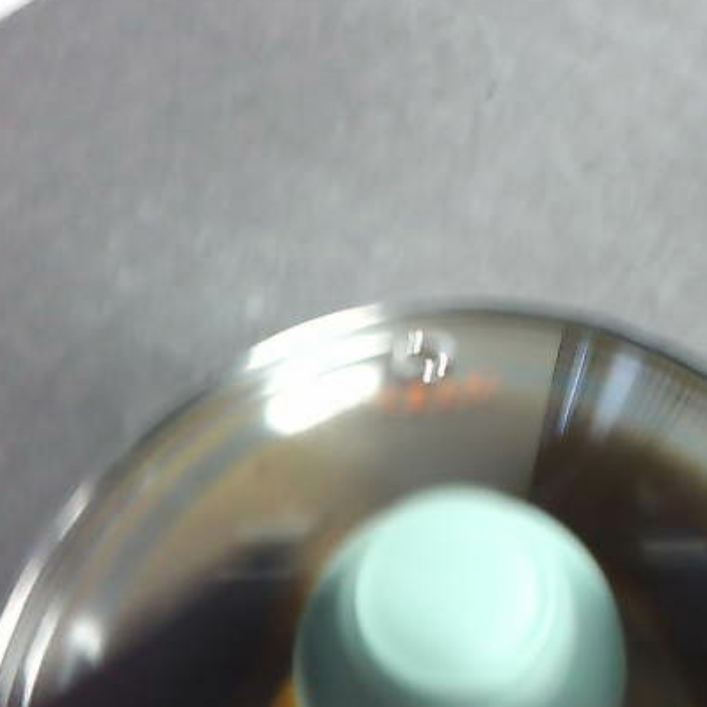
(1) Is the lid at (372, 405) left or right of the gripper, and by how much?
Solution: Left: 2cm
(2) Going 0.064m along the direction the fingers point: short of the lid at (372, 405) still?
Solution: No
